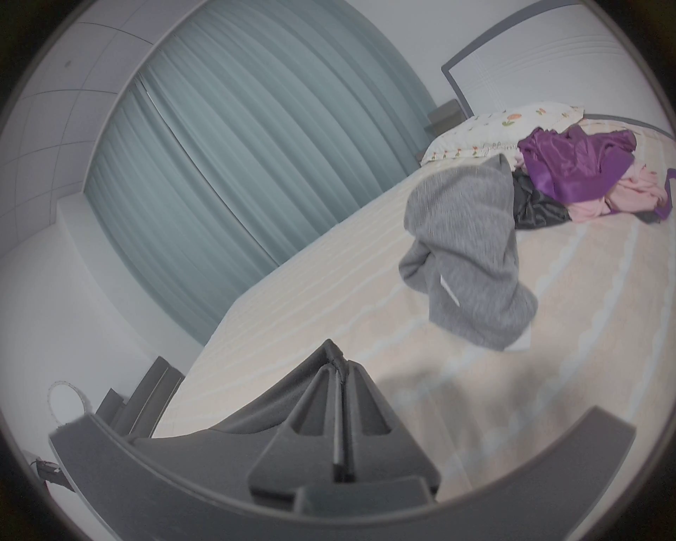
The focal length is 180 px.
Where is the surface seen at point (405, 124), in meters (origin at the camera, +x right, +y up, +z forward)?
(0.484, 1.042, 1.044)

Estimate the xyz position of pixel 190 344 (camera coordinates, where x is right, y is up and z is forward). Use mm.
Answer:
(-1796, -903, 1760)

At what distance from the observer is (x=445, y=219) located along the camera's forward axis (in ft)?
0.572

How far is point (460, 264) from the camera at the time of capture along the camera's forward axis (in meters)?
0.153

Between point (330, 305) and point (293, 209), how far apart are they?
104.9 centimetres

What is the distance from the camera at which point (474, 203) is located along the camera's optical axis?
16.1 centimetres

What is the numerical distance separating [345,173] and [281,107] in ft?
2.097

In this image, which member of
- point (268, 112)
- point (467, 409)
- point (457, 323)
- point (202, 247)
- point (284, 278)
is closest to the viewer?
point (467, 409)

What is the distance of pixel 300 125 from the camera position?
996 mm

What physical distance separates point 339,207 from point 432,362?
3.985 feet

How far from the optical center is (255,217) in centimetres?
126.3

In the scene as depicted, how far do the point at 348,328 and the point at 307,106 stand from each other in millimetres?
1353

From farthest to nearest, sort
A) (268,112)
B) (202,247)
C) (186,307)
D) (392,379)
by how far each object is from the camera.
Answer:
(186,307)
(202,247)
(268,112)
(392,379)

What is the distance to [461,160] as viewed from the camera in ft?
1.808

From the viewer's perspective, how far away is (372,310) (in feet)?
0.938

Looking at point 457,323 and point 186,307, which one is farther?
point 186,307

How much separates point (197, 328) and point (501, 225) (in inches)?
102.53

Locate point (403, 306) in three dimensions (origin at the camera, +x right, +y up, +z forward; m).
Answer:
(0.093, -0.051, 0.249)

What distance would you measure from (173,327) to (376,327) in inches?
100.01

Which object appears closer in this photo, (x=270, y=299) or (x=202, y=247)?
(x=270, y=299)

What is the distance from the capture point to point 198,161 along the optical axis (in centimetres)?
103.9

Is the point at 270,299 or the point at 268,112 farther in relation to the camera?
the point at 268,112

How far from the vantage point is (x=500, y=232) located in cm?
13.9
